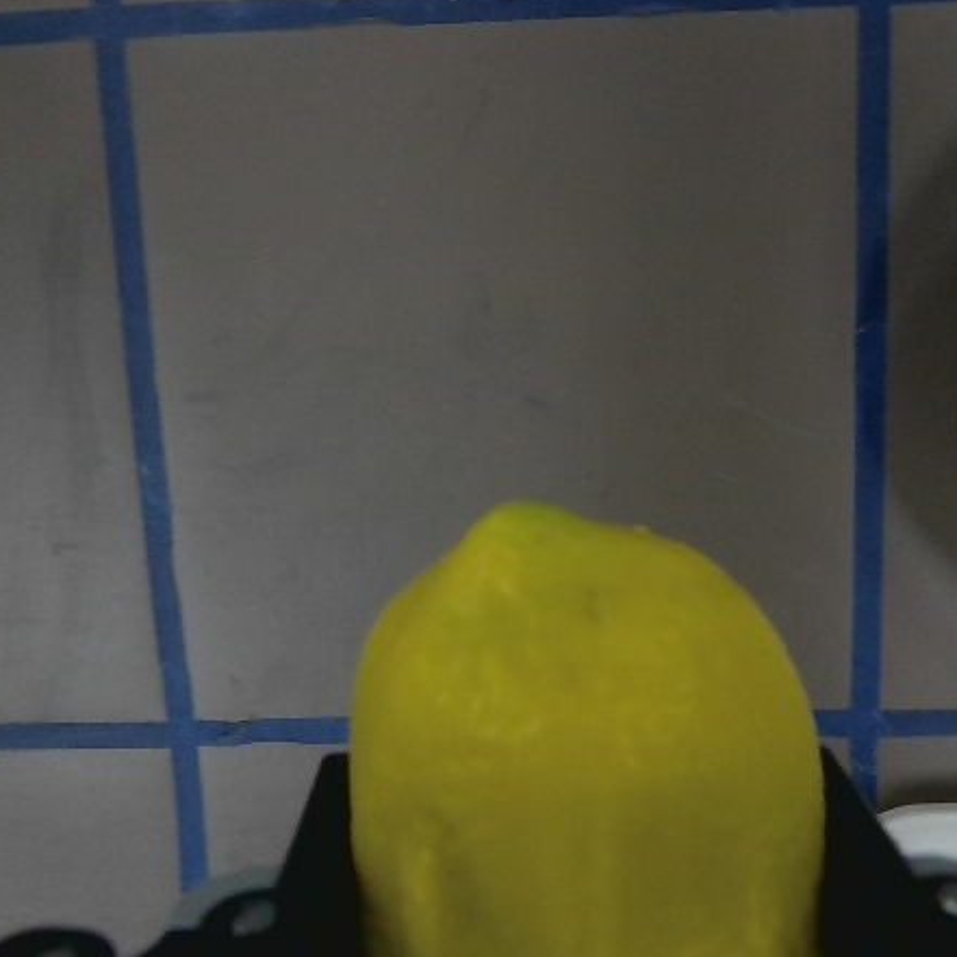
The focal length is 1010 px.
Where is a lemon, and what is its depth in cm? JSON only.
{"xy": [589, 767], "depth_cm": 11.3}
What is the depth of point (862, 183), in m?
0.315
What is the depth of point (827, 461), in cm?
33.2
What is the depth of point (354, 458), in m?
0.338
